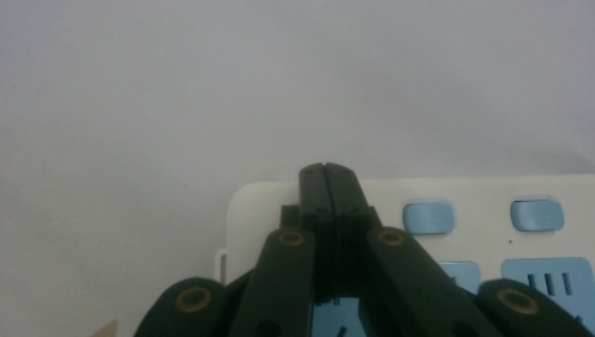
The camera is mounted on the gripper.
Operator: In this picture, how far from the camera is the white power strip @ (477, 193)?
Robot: Maybe 11.7 cm.
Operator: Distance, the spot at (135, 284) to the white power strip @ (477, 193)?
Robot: That's roughly 14.7 cm.
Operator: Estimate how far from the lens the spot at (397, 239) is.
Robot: That's 7.2 cm.
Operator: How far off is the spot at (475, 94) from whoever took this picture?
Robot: I'd say 15.8 cm.
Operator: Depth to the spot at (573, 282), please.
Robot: That's 11.1 cm.
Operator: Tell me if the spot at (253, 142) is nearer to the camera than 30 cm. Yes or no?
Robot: yes
